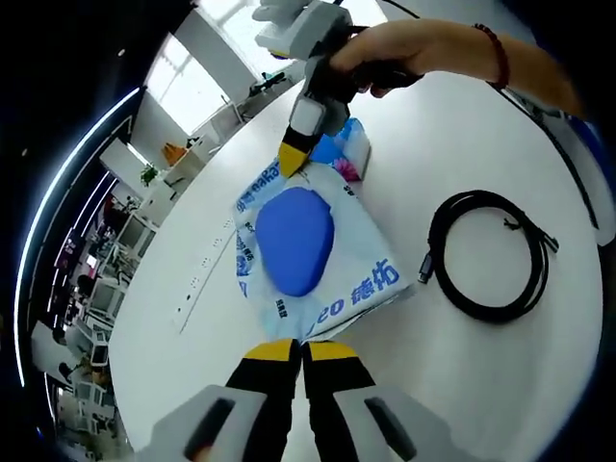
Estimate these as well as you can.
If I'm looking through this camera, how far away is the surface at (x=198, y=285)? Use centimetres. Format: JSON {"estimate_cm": 31.9}
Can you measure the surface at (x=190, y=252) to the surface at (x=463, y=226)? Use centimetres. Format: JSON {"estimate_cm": 48.6}
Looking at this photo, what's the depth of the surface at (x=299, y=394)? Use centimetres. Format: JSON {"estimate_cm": 14.9}
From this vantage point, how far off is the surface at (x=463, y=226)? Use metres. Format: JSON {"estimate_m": 0.156}
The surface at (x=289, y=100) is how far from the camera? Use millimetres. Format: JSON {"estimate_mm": 846}
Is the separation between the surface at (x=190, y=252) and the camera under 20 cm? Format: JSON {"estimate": false}
